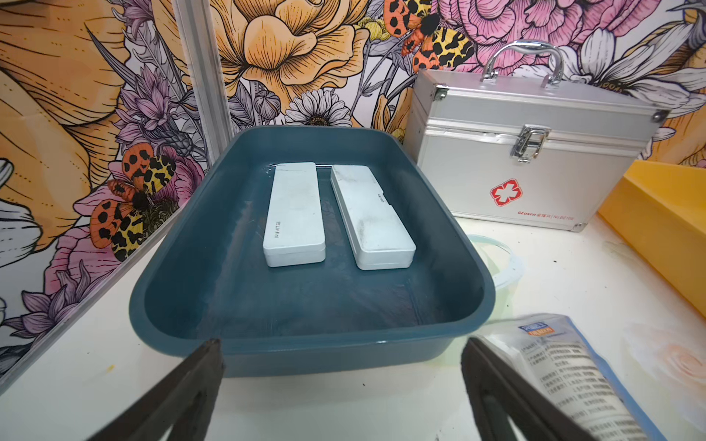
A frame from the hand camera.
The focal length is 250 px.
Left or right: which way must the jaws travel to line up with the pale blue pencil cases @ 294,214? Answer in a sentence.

Relative to the end effector, the pale blue pencil cases @ 294,214 falls on the left.

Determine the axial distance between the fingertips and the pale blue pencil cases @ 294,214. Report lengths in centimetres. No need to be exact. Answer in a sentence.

Measured along the approach axis, the fingertips are short of the pale blue pencil cases @ 294,214 by 20 cm.

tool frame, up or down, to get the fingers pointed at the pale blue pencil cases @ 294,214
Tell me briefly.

It's down.

